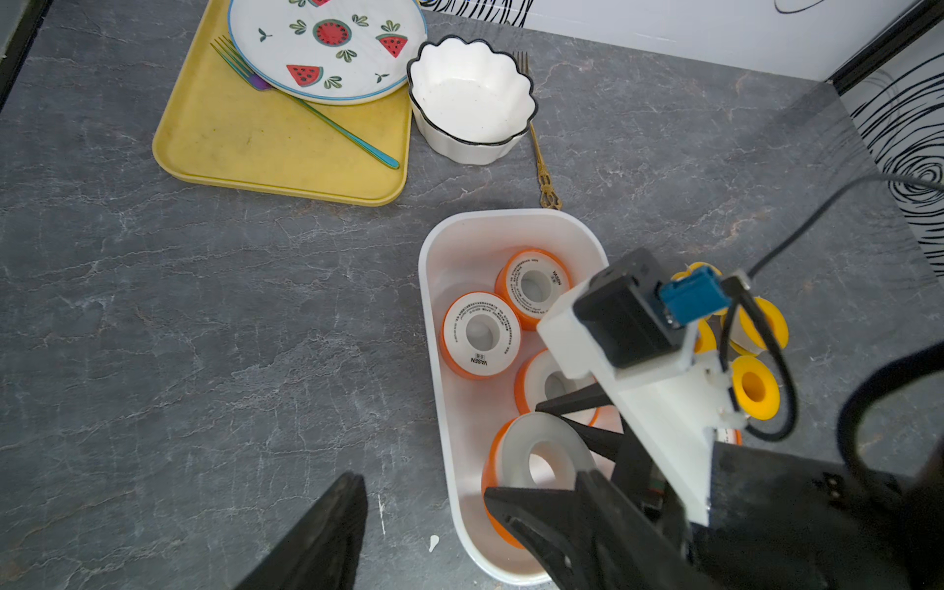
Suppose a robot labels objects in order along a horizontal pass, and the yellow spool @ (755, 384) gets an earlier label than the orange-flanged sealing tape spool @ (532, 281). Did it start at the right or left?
right
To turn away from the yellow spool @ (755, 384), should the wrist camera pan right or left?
left
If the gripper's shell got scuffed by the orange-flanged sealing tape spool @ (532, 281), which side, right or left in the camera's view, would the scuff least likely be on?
left
